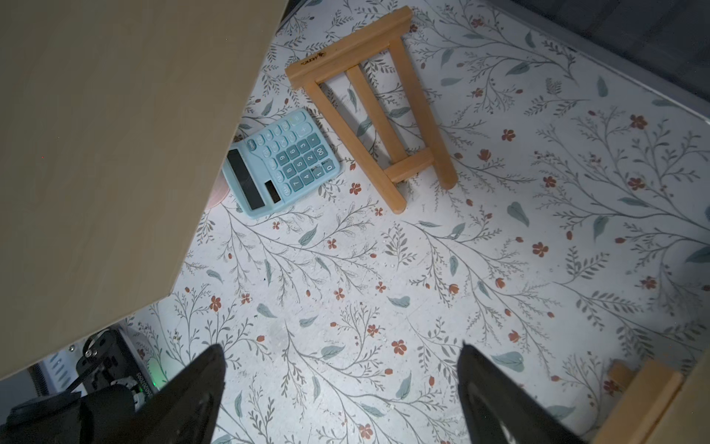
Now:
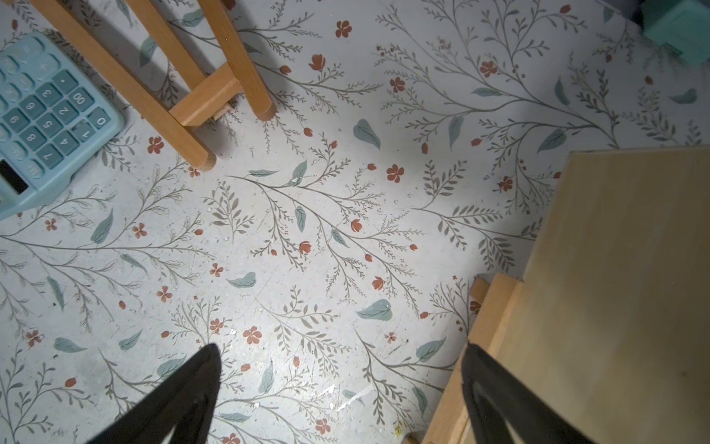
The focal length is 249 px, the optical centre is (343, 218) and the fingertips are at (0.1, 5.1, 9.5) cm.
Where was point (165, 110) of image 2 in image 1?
[380, 169]
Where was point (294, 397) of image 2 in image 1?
[425, 412]
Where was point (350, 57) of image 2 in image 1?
[511, 155]
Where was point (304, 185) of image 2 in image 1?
[460, 240]
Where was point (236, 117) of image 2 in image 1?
[416, 181]
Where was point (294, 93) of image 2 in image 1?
[462, 172]
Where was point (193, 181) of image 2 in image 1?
[376, 219]
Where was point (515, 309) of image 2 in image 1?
[672, 403]
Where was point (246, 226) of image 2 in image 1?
[409, 260]
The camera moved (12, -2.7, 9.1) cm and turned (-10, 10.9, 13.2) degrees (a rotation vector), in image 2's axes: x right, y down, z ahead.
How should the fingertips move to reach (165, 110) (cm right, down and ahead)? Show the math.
In image 1: (380, 169)
Lens distortion: small
Without the rotation = (380, 169) rotated by (10, -10.9, -13.2) degrees = (315, 120)
Disparity in x = 315 - 165 = 150 px
Pixels from centre = 315 - 343 = -28 px
Depth = (focal length * move right - pixels from centre * move ahead) / disparity = (249 * 12 - (-28) * 9.1) / 150 = (2988 - (-254.8)) / 150 = 3242.8 / 150 = 21.6 cm
Right of the camera: about -15.5 cm
Down from the camera: about -8.7 cm
Offset = (right, down, depth) - fingertips = (-15.5, -8.7, 21.6) - (0.1, 5.1, 9.5) = (-15.6, -13.8, 12.1) cm
If I closed now, would that point be between the fingertips? no
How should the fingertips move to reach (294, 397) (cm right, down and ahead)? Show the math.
In image 1: (425, 412)
Lens distortion: small
Without the rotation = (425, 412) rotated by (10, -10.9, -13.2) degrees = (401, 328)
Disparity in x = 401 - 294 = 107 px
Pixels from centre = 401 - 343 = 58 px
Depth = (focal length * move right - pixels from centre * move ahead) / disparity = (249 * 12 - 58 * 9.1) / 107 = (2988 - 527.8) / 107 = 2460.2 / 107 = 23.0 cm
Right of the camera: about -4.5 cm
Down from the camera: about 15.5 cm
Offset = (right, down, depth) - fingertips = (-4.5, 15.5, 23.0) - (0.1, 5.1, 9.5) = (-4.6, 10.4, 13.5) cm
If I closed now, would that point be between the fingertips? no
